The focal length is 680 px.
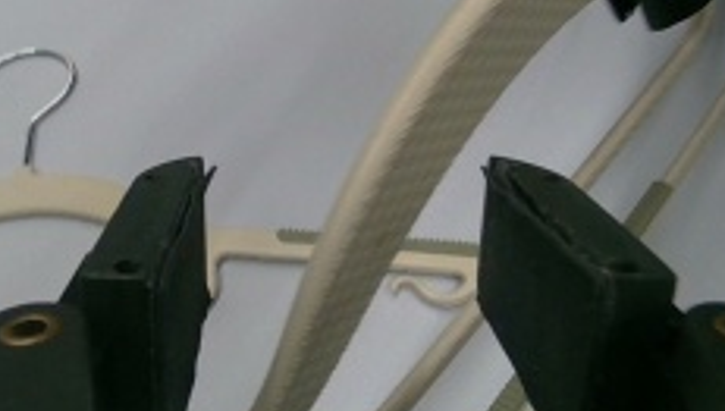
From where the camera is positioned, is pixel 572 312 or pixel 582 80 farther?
pixel 582 80

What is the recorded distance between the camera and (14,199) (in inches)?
10.08

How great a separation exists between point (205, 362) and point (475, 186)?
119mm

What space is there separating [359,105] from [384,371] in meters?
0.118

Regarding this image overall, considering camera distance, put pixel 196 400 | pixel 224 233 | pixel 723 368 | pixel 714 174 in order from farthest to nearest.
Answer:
pixel 714 174 → pixel 224 233 → pixel 196 400 → pixel 723 368

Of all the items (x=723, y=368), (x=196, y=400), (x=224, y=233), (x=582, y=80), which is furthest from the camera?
(x=582, y=80)

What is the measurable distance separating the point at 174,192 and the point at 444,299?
0.159 meters

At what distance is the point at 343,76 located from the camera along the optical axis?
0.301m

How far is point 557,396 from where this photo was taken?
85 mm

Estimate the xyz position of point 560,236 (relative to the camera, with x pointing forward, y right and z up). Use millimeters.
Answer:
(83, 23, -4)

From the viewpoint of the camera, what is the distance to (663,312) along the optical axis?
7.5 centimetres

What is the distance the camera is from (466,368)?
0.223 meters

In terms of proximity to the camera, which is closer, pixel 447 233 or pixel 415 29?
pixel 447 233

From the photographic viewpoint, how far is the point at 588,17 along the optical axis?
32.1cm

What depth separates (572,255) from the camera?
8.0cm

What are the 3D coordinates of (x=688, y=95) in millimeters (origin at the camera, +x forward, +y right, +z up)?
(293, 131, 45)

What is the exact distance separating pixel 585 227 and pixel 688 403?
2.3cm

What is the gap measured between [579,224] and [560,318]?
0.012 meters

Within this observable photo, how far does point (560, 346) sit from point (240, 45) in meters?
0.260

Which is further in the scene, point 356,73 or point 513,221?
point 356,73

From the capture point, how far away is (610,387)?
3.05 inches

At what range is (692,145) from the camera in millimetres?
277

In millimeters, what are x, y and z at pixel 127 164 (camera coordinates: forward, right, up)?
(270, -97, 17)
